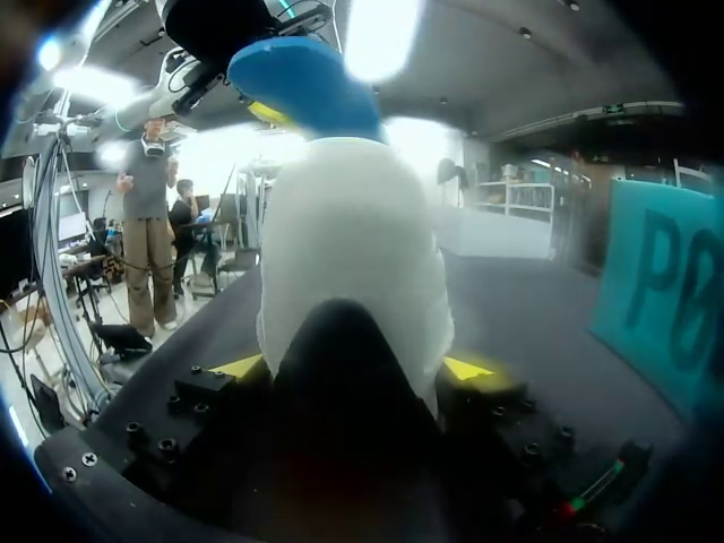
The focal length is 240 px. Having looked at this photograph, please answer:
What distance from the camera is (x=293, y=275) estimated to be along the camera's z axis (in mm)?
75

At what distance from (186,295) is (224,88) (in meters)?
3.63

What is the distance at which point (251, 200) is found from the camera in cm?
197.7

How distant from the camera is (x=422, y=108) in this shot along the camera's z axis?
3.92 m

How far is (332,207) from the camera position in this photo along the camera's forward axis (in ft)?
0.24

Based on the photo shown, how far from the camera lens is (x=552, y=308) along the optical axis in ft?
0.69

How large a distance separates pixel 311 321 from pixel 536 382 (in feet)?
0.48

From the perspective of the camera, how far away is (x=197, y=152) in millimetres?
3398

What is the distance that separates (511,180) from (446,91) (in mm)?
2011

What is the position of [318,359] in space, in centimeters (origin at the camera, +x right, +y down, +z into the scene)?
(-1.1, 2.6, 6.9)

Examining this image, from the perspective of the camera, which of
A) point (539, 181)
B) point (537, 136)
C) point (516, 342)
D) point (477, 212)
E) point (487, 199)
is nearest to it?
point (516, 342)

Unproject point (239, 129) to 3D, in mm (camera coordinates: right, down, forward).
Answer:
(-2132, -2692, 3461)

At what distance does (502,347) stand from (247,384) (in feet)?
0.57

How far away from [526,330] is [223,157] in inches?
188.98

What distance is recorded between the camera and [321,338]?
0.231 ft

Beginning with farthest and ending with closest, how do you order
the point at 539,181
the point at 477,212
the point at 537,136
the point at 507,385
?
the point at 537,136 → the point at 539,181 → the point at 477,212 → the point at 507,385

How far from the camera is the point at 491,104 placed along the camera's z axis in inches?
116.57

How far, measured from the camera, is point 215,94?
285.3cm

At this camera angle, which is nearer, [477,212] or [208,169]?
[477,212]

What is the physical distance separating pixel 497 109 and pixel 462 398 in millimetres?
4974

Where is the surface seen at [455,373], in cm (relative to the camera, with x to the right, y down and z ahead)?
(3.9, 3.9, 8.1)

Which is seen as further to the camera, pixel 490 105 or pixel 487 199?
pixel 487 199
